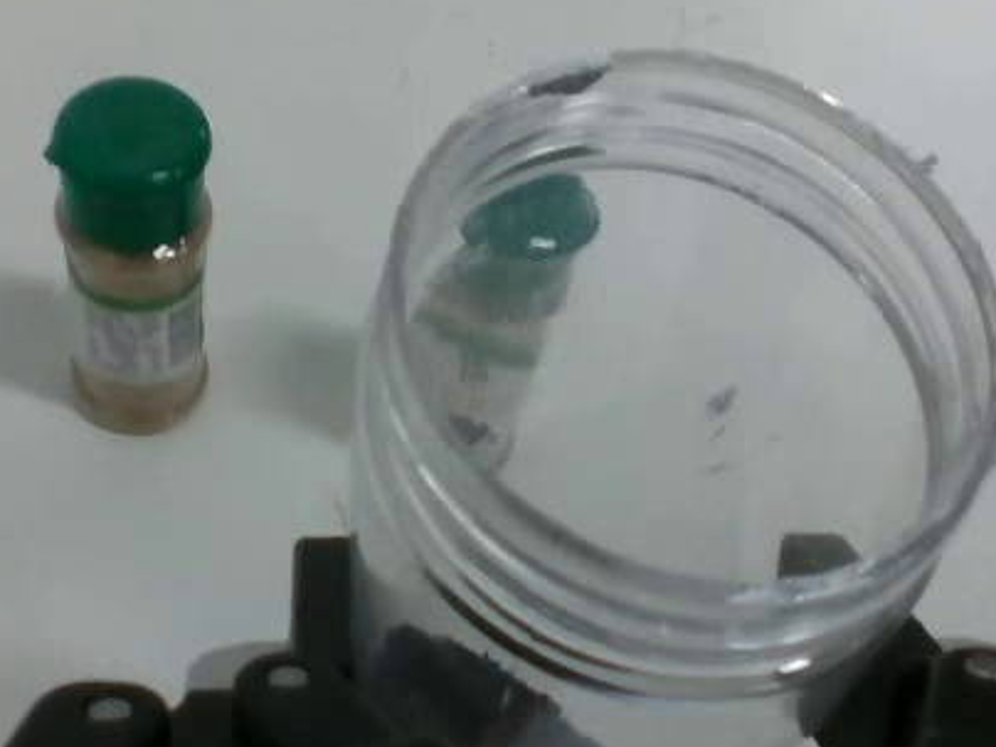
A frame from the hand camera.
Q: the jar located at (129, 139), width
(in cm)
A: I'd put it at 3.3 cm.
